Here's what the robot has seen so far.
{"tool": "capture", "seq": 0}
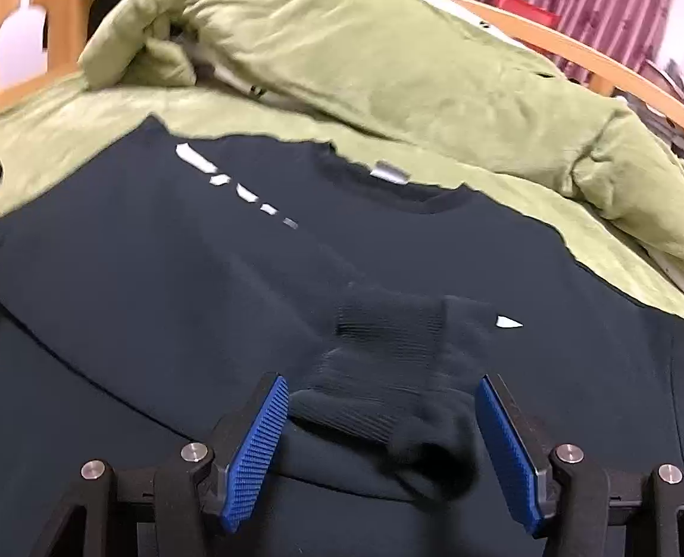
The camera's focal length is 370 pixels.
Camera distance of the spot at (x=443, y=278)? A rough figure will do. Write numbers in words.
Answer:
twenty-five centimetres
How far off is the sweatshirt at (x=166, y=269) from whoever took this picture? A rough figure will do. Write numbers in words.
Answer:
twenty-one centimetres
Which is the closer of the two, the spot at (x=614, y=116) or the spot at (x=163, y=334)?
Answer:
the spot at (x=163, y=334)
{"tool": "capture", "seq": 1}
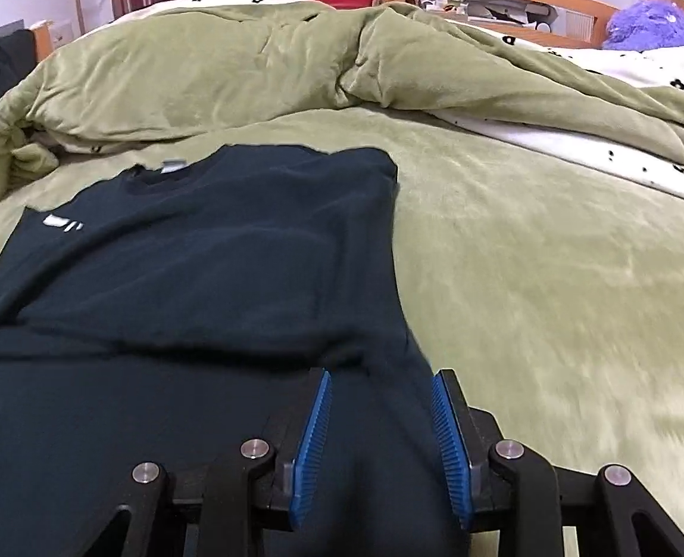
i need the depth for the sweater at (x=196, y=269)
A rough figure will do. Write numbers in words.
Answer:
twenty-six centimetres
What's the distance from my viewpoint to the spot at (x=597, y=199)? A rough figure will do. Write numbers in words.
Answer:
thirty-three centimetres
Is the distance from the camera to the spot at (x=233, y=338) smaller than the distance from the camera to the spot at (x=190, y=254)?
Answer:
yep
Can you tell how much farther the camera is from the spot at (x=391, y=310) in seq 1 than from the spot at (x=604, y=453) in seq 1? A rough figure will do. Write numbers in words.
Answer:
eight centimetres
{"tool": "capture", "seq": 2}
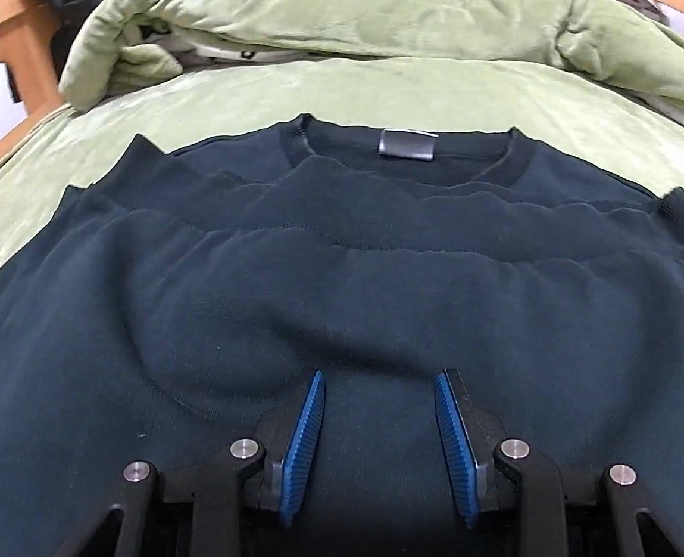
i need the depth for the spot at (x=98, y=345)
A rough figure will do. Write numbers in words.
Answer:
twelve centimetres
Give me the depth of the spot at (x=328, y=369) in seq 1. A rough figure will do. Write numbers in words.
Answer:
twenty-one centimetres
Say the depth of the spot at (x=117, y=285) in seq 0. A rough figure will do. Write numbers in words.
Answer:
nineteen centimetres
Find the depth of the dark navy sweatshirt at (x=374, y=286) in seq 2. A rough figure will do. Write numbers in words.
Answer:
thirteen centimetres
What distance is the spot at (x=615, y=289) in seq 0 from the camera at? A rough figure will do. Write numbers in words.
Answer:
twenty-eight centimetres
